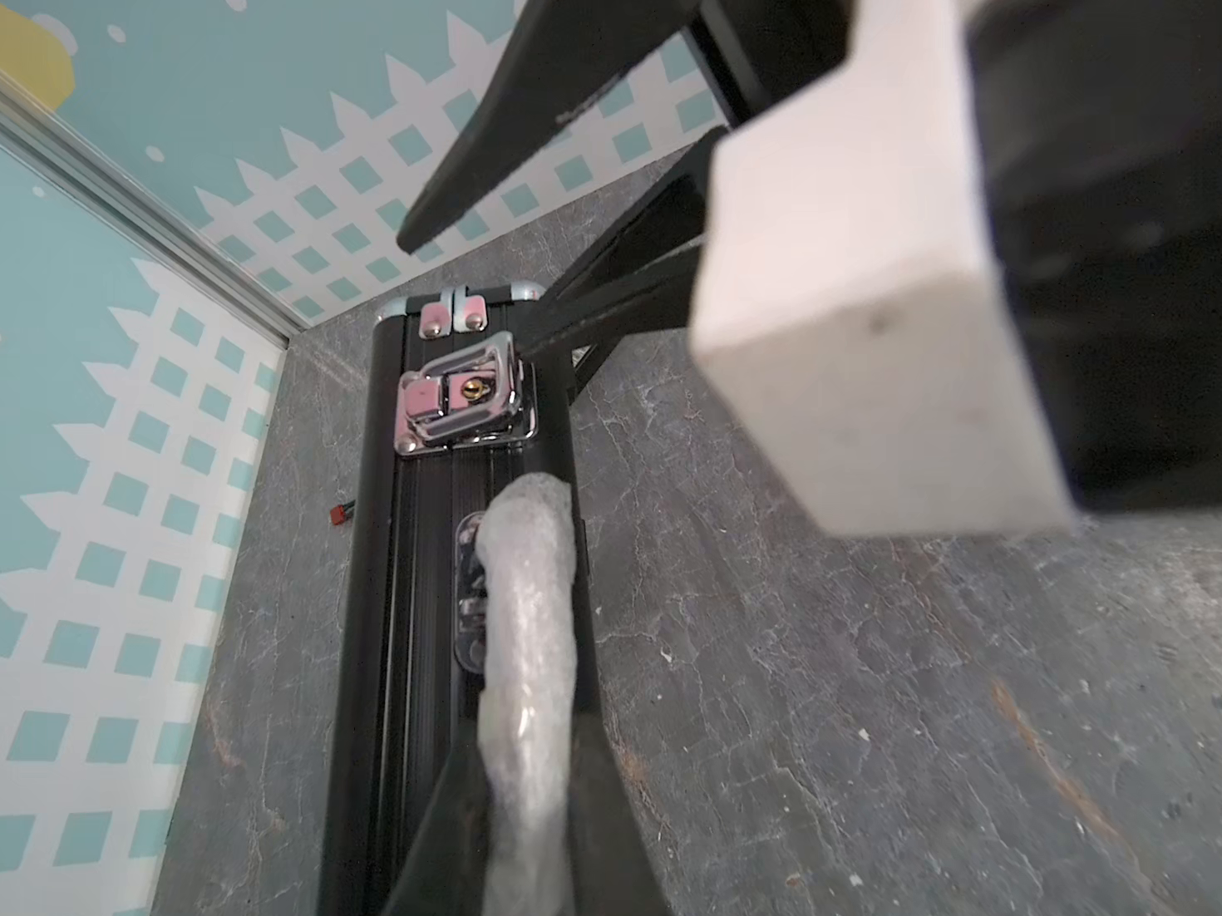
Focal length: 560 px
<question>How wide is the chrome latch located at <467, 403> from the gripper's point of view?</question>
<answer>2.6 centimeters</answer>
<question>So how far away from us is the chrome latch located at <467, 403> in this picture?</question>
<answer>15.1 centimeters</answer>
